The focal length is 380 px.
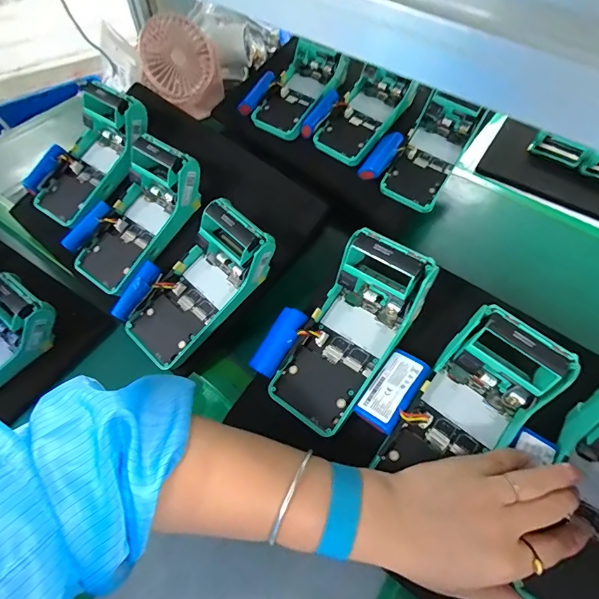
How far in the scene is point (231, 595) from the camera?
32.2 cm

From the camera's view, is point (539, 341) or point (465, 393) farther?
point (465, 393)

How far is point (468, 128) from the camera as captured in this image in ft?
1.632

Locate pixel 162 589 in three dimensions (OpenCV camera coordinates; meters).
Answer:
(-0.114, 0.241, 0.320)

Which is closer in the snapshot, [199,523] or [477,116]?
[199,523]

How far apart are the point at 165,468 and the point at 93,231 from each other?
30.8cm

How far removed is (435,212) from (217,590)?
0.522 meters

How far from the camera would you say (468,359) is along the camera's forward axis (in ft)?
0.982

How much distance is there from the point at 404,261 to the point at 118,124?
0.353 meters

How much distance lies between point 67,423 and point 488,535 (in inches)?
10.70

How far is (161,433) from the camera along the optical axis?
0.782ft

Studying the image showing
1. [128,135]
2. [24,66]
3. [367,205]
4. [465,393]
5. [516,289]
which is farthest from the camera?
[24,66]

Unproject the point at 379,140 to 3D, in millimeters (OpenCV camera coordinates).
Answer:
(110, -217, 526)

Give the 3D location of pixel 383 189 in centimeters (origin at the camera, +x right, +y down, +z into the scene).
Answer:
(11.0, -14.3, 50.2)

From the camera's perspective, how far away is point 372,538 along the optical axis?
9.77 inches

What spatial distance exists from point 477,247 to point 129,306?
0.490 meters

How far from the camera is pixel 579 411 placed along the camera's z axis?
30.3 centimetres

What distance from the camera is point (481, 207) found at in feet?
1.861

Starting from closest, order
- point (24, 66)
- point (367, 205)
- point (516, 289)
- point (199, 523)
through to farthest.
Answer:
1. point (199, 523)
2. point (367, 205)
3. point (516, 289)
4. point (24, 66)

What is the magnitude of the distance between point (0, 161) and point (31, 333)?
34.9 cm

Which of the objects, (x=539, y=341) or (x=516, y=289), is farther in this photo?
(x=516, y=289)

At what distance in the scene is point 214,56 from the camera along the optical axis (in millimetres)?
608

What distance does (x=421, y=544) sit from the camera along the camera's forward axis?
9.76 inches
